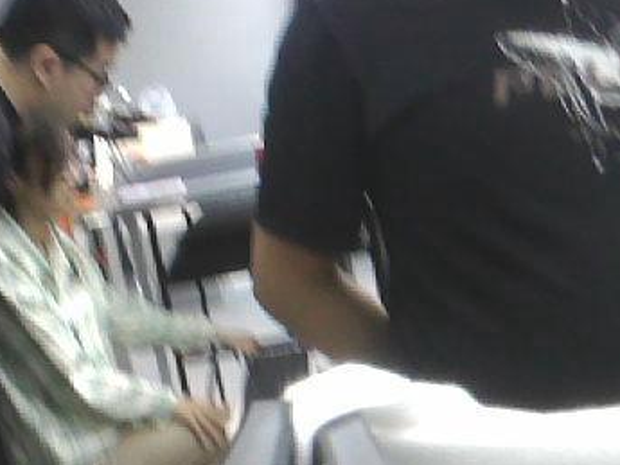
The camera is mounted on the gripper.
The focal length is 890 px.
**Question:** How far away does the spot at pixel <60, 379> sit from the point where this was shot? No need to be exact. Tell me briefly.
**Answer:** Depth: 1.4 m.

**Question:** Which one is deeper in the image, the spot at pixel <164, 243> or the spot at pixel <20, 431>? Answer in a sentence.
**Answer:** It's the spot at pixel <164, 243>.

**Question:** For my depth test, please say which of the spot at pixel <221, 205> and the spot at pixel <360, 105> is the farther object. Answer in a sentence.
**Answer:** The farther one is the spot at pixel <221, 205>.

**Question:** does the spot at pixel <288, 437> sit closer to the lens than the spot at pixel <338, 237> does
Answer yes or no.
**Answer:** yes

